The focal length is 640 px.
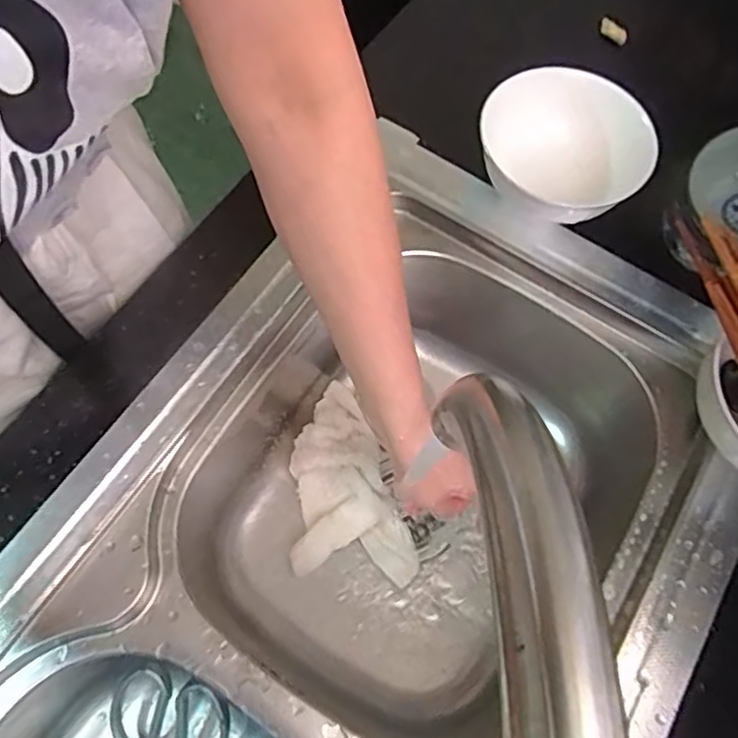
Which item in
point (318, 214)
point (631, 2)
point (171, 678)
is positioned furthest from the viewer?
point (631, 2)

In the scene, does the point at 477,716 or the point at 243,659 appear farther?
the point at 477,716

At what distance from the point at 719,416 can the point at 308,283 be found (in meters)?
0.309

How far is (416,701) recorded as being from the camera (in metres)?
0.588

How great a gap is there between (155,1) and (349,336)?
21.0 centimetres

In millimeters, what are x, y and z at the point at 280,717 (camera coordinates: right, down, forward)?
(-61, 242, 448)

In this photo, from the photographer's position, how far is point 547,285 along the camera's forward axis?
1.914ft

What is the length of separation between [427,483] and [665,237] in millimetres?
307

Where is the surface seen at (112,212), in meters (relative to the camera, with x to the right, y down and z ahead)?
(-0.200, -0.122, 0.503)

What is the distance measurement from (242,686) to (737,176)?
54.6 centimetres

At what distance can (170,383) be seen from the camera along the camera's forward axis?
510mm

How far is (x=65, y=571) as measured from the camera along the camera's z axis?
45.5 centimetres

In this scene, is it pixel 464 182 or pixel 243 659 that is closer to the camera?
pixel 243 659

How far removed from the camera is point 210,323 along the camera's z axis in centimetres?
53.2

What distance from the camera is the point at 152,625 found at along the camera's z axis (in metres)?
0.466

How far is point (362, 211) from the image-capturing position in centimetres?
37.5

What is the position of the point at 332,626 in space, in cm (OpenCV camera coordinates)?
(-3.5, 24.7, 61.8)

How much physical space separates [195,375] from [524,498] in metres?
0.402

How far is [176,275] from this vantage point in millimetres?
553

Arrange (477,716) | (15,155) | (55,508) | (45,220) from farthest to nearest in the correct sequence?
(477,716) > (55,508) > (45,220) > (15,155)

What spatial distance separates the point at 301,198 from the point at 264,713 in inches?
13.75

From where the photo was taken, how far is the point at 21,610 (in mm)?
443

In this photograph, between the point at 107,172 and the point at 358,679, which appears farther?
the point at 358,679
